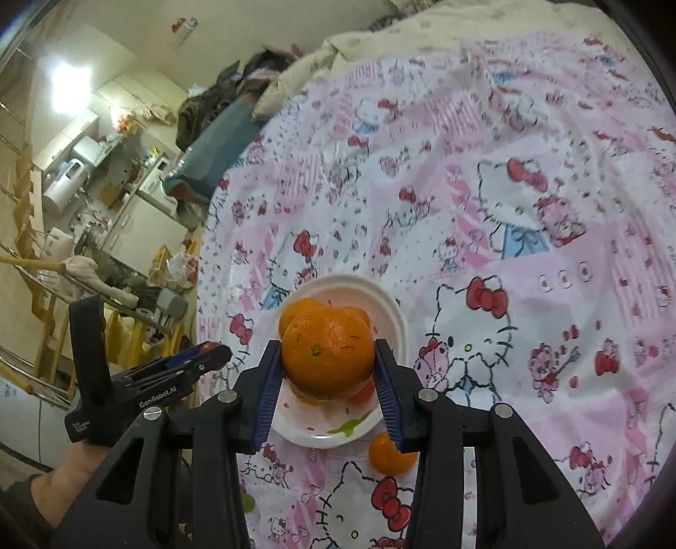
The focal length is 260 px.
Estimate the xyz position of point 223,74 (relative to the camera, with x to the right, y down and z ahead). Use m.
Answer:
(-0.479, -0.950, 0.845)

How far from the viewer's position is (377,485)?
18.6cm

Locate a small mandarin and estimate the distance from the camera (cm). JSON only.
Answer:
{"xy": [389, 455], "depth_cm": 17.4}

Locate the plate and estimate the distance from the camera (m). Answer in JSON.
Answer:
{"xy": [392, 312], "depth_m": 0.252}

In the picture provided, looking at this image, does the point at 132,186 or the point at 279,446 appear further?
the point at 132,186

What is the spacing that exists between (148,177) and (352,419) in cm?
286.2

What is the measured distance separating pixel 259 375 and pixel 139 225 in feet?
8.65

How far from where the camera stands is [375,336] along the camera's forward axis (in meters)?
0.27

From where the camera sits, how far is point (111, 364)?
118.8 cm

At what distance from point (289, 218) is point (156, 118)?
2.97 meters

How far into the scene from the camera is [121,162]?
2.06 meters

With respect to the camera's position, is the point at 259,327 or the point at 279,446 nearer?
the point at 279,446

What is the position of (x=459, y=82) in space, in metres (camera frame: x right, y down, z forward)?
(0.221, -0.334, 0.300)

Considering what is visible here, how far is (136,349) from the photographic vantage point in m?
1.26

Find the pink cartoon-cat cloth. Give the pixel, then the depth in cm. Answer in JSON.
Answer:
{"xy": [507, 210], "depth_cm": 21.8}

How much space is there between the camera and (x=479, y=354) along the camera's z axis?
18.2 cm

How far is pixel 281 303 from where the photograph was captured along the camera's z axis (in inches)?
13.22

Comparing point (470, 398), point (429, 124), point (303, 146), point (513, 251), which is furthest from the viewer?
point (303, 146)

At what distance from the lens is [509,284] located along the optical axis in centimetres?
18.9

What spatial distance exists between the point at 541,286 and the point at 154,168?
3036mm
